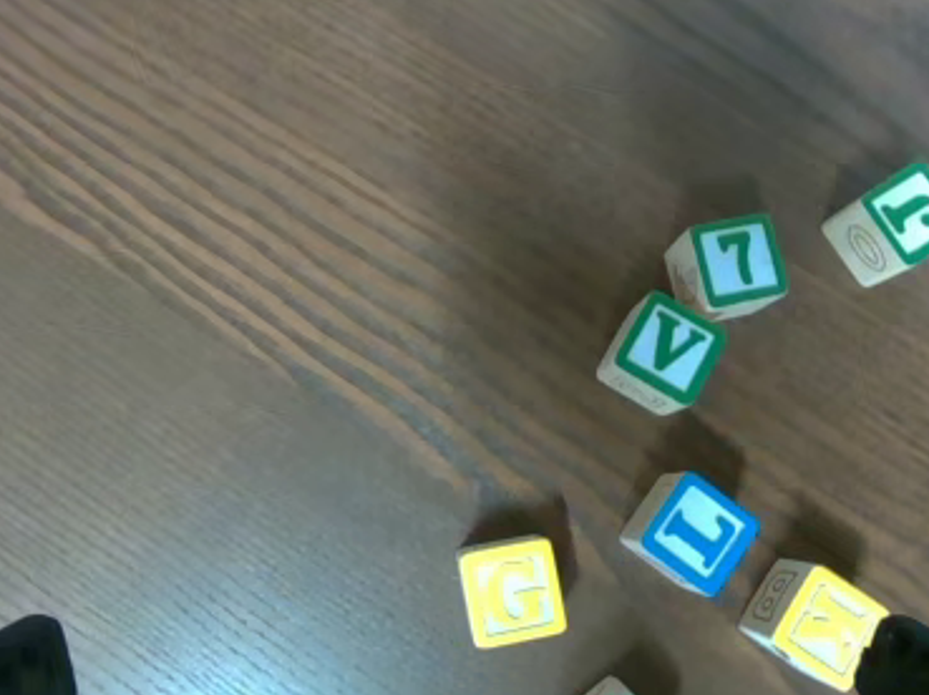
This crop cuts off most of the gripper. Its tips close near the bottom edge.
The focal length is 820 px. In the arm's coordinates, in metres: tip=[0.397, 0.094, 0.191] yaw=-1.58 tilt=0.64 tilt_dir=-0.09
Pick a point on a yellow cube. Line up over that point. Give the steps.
Yellow cube: at (507, 567)
Where the gripper would land: (421, 569)
Gap right in the picture ~ 0.027 m
Gap up in the picture ~ 0.002 m
Picture right, in the arm's axes = (cos(yaw), sin(yaw)) = (cos(-1.58), sin(-1.58)) = (-0.009, -1.000)
Picture up, in the arm's axes = (-sin(yaw), cos(yaw)) = (1.000, -0.009)
Move = gap right * picture right + gap up * picture up = 0.027 * (-0.009, -1.000) + 0.002 * (1.000, -0.009) = (0.002, -0.027) m
Target = tip + move = (0.397, 0.094) + (0.002, -0.027) = (0.399, 0.067) m
Length of the move = sqrt(0.002**2 + (-0.027)**2) = 0.027 m
Already lined up (within 0.02 m)? 0.027 >= 0.02, so no
